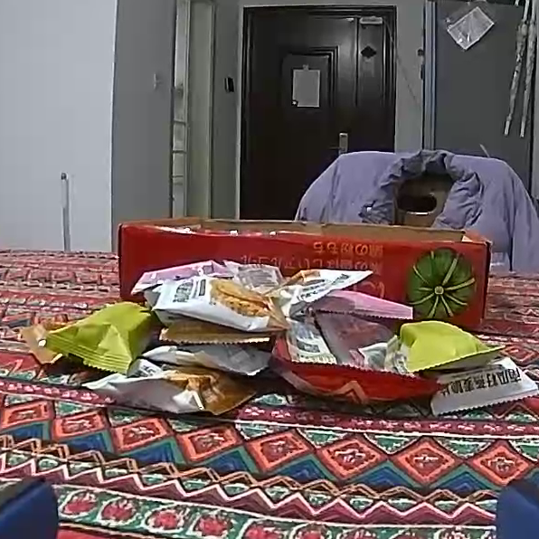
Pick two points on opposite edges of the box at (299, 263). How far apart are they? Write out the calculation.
True size ~ 32.2 cm
Edges: (118, 247), (487, 281)
Size in pixels = sqrt((487 - 118)**2 + (281 - 247)**2) = 371 px
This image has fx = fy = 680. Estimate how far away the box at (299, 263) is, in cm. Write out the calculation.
Depth = focal length * true size / size in pixels = 680 * 32.2 / 371 = 59.0 cm
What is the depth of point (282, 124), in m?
4.978
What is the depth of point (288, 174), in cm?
505.0
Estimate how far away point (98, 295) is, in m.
0.685
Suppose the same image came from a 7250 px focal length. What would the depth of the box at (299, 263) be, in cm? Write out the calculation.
Depth = focal length * true size / size in pixels = 7250 * 32.2 / 371 = 629.2 cm
